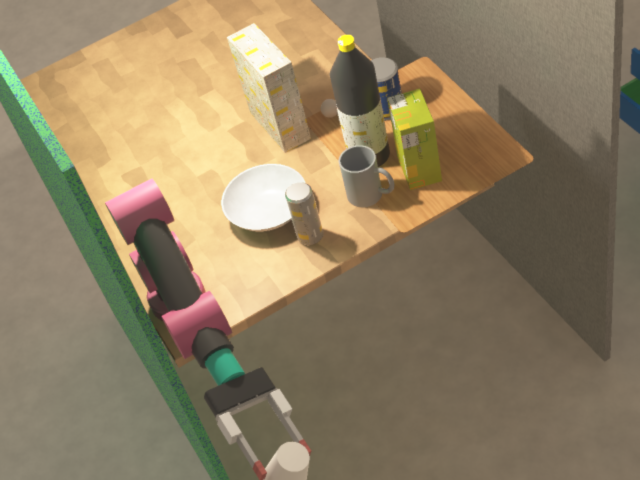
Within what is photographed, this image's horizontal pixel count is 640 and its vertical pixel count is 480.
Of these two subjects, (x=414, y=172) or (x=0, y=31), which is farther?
(x=0, y=31)

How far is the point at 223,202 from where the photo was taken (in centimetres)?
228.5

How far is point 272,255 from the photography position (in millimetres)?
2234

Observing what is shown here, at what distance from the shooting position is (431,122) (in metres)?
2.150

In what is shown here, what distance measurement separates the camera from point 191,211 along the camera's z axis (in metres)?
2.348

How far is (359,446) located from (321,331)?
0.394m

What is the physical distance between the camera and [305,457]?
176.5 cm

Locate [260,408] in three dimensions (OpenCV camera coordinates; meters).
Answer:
(-0.163, 0.462, 3.112)

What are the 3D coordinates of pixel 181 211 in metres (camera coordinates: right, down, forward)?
(-0.287, -0.059, 2.353)

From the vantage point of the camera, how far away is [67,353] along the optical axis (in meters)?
3.351

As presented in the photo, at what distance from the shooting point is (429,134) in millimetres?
2173

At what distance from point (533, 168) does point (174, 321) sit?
4.031 feet

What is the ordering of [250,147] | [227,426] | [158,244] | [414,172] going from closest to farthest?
1. [227,426]
2. [158,244]
3. [414,172]
4. [250,147]

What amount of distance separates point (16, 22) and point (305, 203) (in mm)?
2695

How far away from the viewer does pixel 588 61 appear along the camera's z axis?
2296 millimetres

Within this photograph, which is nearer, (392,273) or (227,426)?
(227,426)

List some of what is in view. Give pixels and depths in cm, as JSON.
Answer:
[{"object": "bottle", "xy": [359, 100], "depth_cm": 218.6}, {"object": "bowl", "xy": [260, 197], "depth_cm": 233.3}]

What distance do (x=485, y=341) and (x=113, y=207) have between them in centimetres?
147.6
